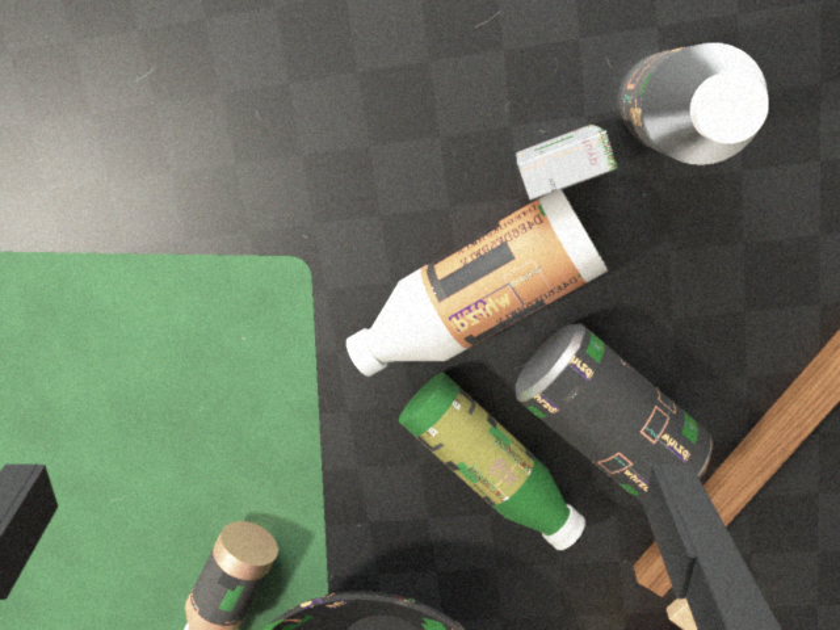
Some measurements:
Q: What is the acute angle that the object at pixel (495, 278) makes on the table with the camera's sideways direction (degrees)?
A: 32
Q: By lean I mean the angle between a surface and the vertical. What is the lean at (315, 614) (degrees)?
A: 44
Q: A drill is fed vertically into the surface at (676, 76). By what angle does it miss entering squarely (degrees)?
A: 62
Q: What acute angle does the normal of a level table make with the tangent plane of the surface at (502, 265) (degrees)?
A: 69
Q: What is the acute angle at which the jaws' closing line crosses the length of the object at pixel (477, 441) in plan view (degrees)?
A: 43
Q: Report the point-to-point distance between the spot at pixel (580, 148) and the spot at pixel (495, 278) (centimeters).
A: 9
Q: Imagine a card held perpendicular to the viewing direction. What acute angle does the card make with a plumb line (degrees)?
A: 72
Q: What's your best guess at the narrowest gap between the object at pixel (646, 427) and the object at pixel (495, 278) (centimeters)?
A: 2
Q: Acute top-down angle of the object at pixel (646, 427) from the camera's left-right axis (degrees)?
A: 40
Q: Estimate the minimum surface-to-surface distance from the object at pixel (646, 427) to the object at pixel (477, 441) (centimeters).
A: 3
